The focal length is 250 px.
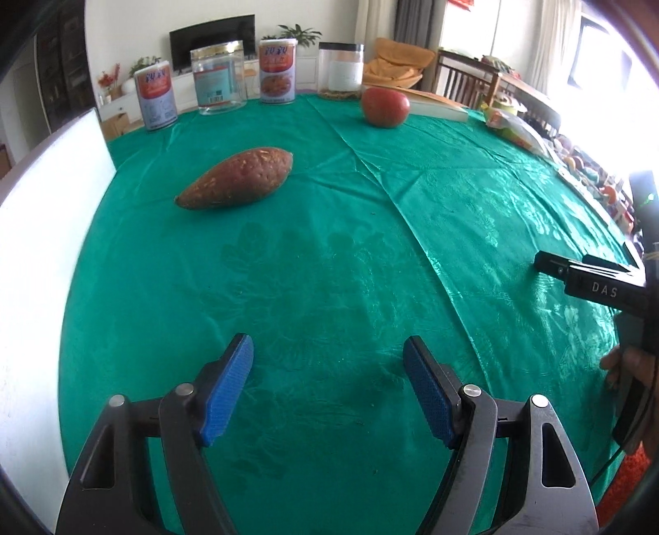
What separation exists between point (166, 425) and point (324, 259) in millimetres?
126

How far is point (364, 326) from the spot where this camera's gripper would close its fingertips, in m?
0.021

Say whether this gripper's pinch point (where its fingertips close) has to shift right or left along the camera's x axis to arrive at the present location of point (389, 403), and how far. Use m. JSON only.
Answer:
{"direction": "right", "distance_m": 0.031}

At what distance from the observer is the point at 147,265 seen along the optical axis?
14.8 cm

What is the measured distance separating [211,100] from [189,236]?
1.014ft

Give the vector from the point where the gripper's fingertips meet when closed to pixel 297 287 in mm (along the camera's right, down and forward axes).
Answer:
(-16, -26, 14)

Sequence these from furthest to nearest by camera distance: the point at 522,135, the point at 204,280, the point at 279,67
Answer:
the point at 522,135 → the point at 279,67 → the point at 204,280

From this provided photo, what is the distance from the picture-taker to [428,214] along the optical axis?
7.63 inches

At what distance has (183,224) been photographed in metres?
0.172

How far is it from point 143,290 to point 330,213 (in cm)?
14.4

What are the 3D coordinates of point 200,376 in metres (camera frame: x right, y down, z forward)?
(-0.046, 0.038, 0.079)

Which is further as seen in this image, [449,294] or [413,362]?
[449,294]

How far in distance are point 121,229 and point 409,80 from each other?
1.935m

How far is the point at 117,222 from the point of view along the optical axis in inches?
6.81

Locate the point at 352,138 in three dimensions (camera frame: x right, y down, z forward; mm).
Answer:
(32, -161, 273)

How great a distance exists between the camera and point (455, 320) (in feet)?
0.447

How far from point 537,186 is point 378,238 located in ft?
1.051

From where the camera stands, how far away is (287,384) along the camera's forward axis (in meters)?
0.112

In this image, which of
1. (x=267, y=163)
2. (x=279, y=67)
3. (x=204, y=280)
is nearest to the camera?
(x=204, y=280)

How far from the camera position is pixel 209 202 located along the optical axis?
0.164m

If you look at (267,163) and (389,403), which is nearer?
(389,403)

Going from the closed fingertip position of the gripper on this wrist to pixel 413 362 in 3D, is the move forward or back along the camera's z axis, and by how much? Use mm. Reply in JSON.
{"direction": "back", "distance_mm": 28}

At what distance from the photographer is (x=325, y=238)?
16.9 cm

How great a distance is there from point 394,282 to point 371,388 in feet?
0.216

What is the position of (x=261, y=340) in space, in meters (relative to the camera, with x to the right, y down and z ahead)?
(-0.033, 0.035, 0.125)

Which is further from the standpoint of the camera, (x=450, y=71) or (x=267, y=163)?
(x=450, y=71)

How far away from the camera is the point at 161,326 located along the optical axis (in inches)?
4.83
